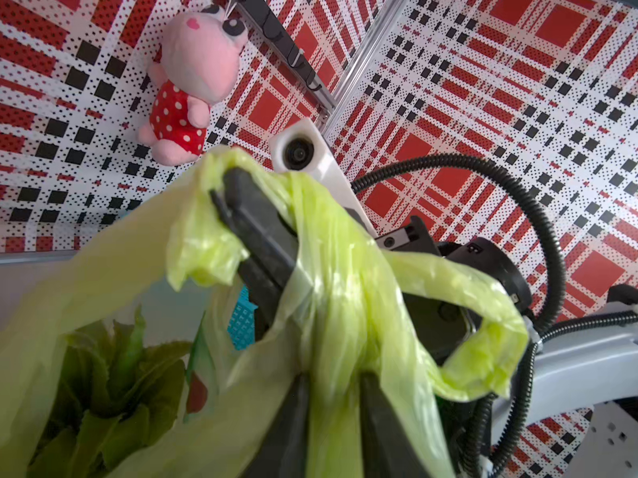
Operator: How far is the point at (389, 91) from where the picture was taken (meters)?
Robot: 0.706 m
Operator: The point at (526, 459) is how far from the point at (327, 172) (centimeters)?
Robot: 82.0 cm
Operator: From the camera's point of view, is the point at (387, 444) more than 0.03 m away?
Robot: yes
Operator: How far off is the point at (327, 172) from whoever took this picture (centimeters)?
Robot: 16.1 cm
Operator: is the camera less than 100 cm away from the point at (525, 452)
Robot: yes
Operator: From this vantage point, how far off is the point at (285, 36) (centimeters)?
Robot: 46.5 cm
